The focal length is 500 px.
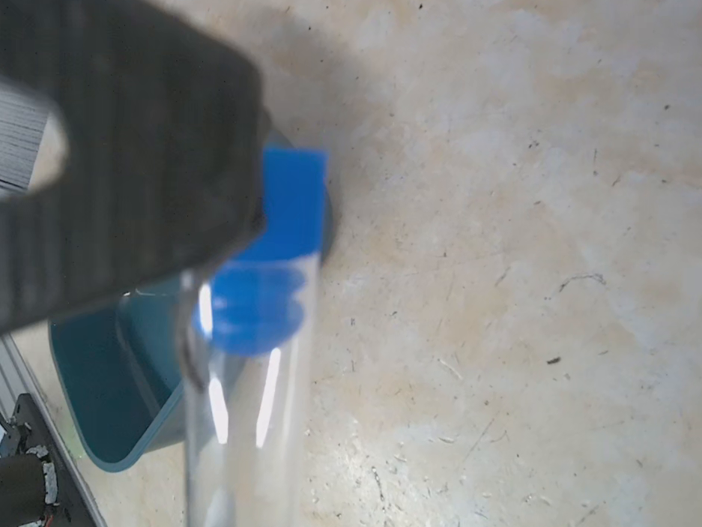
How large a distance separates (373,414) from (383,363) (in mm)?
27

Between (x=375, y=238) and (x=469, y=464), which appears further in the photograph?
(x=375, y=238)

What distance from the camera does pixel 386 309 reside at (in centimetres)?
28.2

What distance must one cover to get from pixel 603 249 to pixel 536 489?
0.325ft

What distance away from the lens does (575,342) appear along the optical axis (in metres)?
0.236

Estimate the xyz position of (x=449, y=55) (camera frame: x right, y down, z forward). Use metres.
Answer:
(0.046, -0.098, 0.272)

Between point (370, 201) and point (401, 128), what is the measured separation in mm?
39

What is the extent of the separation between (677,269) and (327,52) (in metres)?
0.203

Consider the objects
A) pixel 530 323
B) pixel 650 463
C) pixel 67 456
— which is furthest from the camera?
pixel 67 456

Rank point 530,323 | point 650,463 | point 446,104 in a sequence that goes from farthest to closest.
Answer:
point 446,104
point 530,323
point 650,463

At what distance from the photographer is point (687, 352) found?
218 mm

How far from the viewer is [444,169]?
27.0cm

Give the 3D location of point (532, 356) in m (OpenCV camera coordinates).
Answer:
(0.076, 0.038, 0.244)

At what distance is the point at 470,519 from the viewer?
0.252 metres

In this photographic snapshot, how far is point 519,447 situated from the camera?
24.4 cm

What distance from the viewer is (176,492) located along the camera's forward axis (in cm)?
36.0

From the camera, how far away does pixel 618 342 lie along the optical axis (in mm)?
228

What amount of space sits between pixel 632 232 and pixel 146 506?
14.40 inches

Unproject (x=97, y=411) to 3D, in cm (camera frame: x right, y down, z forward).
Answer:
(-18.5, 10.1, 33.6)

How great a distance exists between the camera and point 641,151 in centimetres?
23.0

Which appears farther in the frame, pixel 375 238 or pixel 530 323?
pixel 375 238

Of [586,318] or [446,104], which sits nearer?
[586,318]

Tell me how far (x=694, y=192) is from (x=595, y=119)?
44mm
